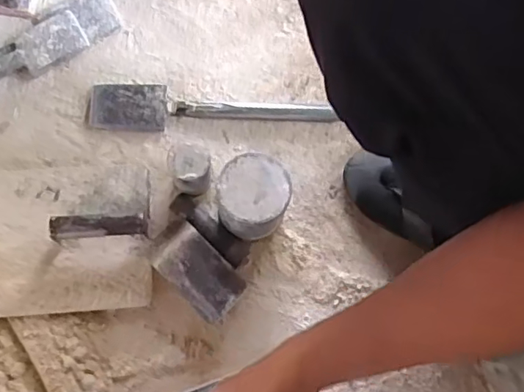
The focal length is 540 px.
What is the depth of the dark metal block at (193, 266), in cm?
59.7
